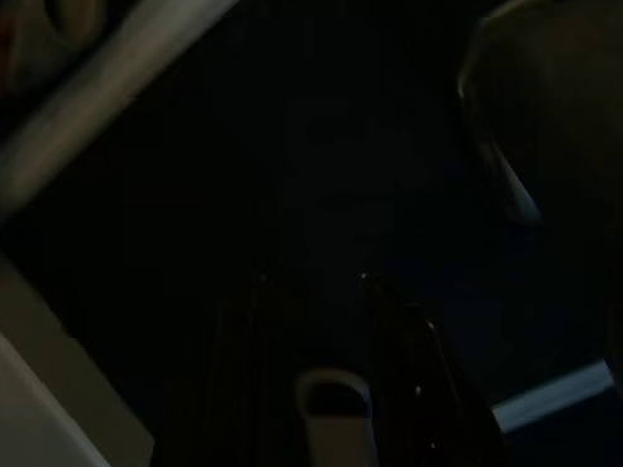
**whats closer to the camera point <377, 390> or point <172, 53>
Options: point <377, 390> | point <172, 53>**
point <377, 390>

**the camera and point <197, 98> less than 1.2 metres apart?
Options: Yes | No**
Yes

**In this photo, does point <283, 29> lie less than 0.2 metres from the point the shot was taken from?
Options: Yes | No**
No

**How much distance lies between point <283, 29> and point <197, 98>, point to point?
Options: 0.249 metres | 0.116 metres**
0.116 metres

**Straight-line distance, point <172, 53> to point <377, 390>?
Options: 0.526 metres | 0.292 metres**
0.526 metres

